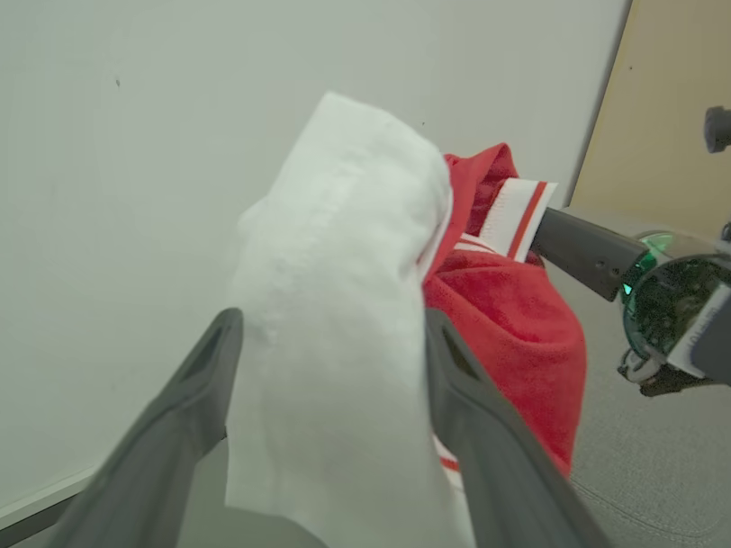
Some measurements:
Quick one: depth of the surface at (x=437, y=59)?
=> About 821 mm.
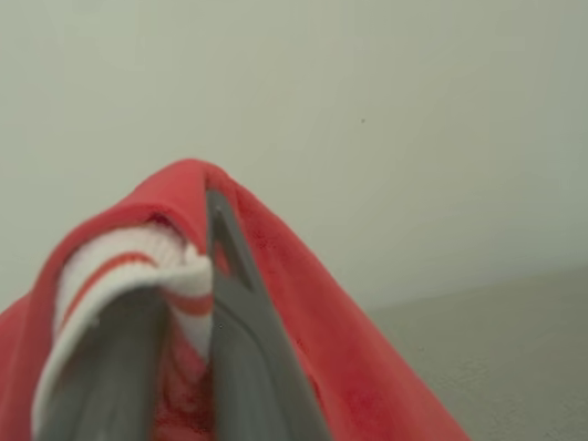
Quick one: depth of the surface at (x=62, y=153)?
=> About 601 mm.
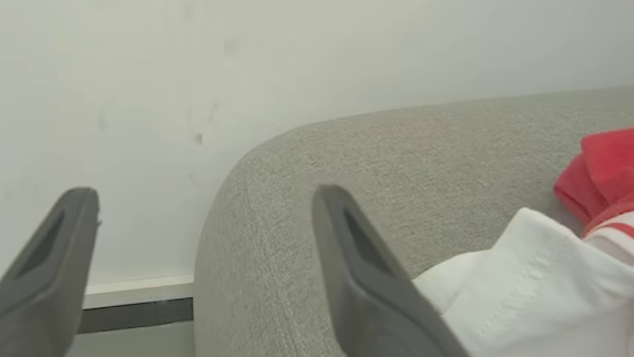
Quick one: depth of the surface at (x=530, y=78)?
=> About 576 mm.
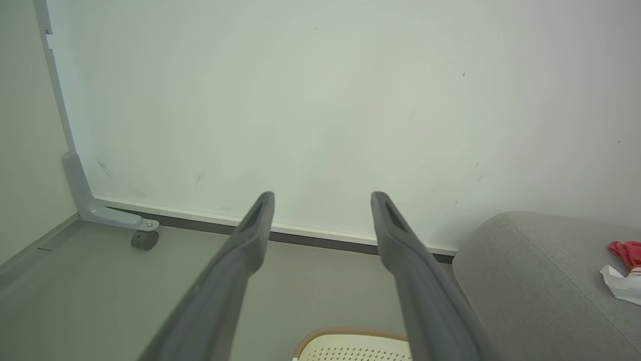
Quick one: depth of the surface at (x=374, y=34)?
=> About 506 mm.
